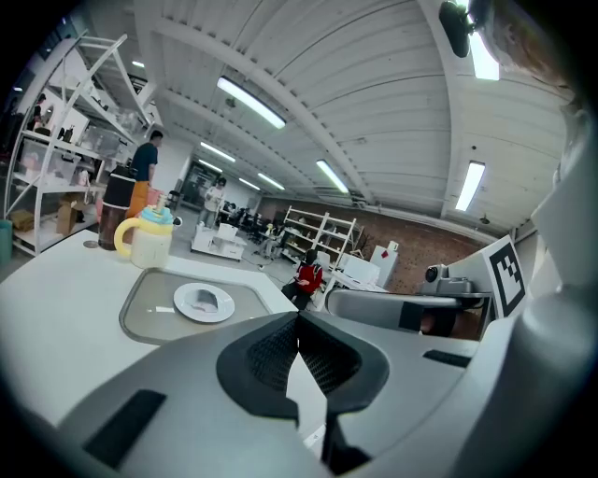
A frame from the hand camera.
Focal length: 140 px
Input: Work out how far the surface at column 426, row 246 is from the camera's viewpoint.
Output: around 268.6 centimetres
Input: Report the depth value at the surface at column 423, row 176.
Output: around 197.9 centimetres
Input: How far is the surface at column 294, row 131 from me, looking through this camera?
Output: around 244.1 centimetres
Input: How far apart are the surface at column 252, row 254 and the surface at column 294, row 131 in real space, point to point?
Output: around 315.7 centimetres
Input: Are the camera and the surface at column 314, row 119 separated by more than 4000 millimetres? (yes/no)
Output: no
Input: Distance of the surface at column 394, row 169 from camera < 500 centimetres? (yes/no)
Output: yes
